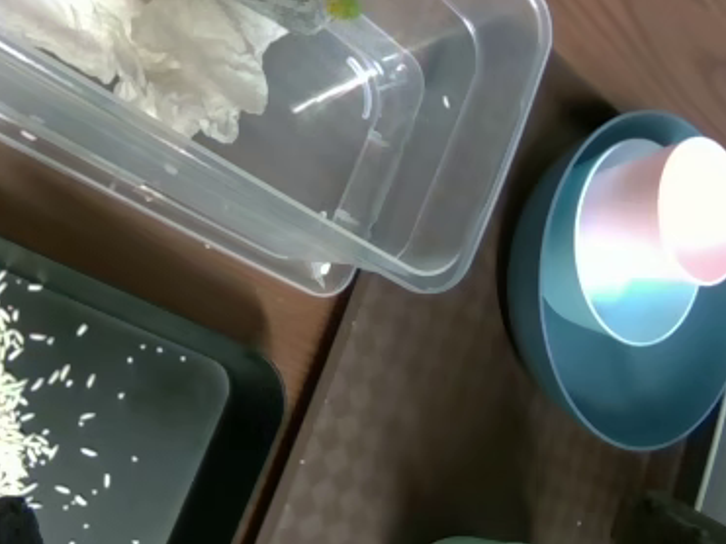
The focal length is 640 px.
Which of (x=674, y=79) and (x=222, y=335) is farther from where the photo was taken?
(x=674, y=79)

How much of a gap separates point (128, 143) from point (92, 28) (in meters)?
0.048

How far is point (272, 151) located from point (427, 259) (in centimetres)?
10.7

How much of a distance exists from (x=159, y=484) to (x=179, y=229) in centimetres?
11.5

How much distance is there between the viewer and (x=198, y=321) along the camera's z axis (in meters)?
0.289

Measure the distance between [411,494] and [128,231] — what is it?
208mm

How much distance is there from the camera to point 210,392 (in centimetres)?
29.0

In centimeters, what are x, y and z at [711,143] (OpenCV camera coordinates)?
(17.9, -6.6, 34.0)

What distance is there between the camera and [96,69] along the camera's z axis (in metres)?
0.234

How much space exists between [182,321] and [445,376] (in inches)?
6.26

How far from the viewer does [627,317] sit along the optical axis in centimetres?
36.4

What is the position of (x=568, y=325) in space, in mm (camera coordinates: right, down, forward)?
(128, 34, 406)

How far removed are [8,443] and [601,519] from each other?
37.6 centimetres

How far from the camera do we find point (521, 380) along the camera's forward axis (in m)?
0.396

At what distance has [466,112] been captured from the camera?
275 millimetres

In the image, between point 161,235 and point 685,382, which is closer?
point 161,235

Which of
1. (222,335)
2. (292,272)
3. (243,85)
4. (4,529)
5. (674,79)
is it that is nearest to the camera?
(4,529)

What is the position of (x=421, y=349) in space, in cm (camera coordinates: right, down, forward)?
(3.2, 4.3, 35.5)

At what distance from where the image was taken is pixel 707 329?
44.1cm

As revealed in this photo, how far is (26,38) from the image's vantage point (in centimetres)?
22.4

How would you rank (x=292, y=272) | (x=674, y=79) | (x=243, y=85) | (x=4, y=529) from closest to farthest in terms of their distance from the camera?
(x=4, y=529) < (x=243, y=85) < (x=292, y=272) < (x=674, y=79)

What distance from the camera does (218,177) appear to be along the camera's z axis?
7.90 inches

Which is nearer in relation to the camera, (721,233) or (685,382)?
(721,233)
